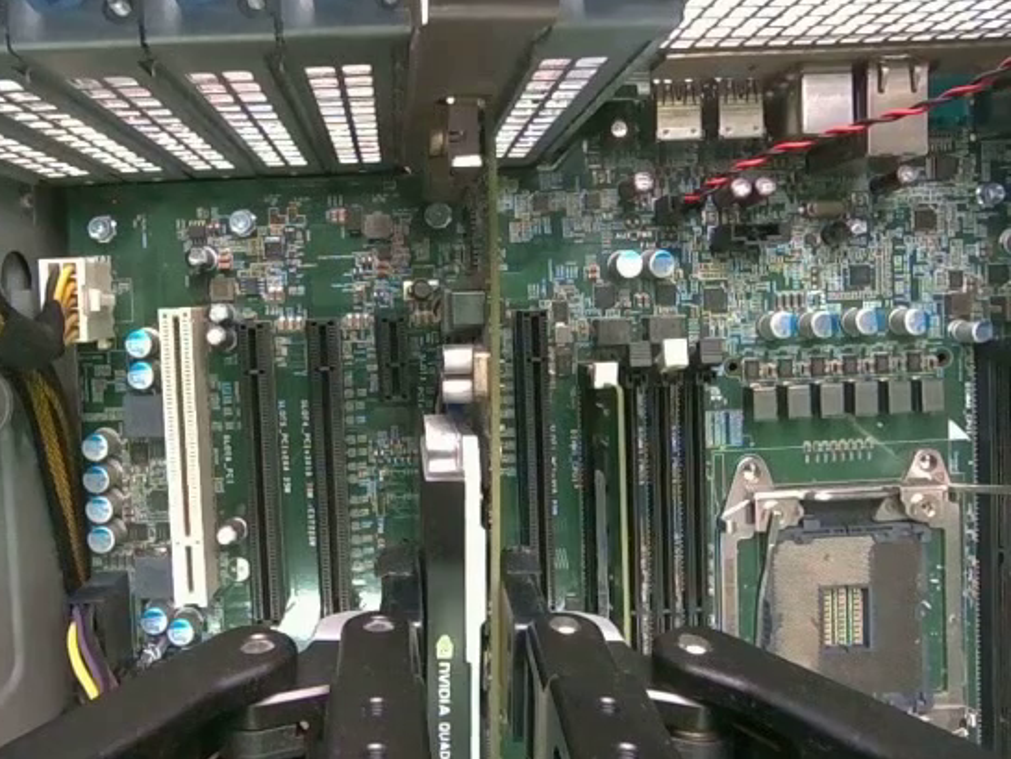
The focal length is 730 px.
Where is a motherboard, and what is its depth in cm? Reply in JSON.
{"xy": [737, 410], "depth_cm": 22.4}
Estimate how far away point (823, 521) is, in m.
0.225
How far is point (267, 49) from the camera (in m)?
0.115
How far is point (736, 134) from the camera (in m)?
0.204
